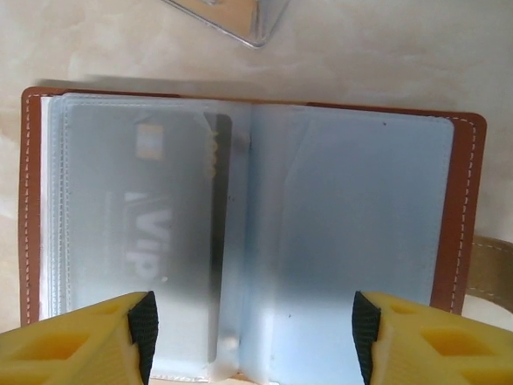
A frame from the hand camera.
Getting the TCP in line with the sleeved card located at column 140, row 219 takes 1.5 in to the left and 0.4 in up.
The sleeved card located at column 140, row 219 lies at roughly 4.5 in from the camera.
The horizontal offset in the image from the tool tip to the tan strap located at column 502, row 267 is 3.3 in to the right.
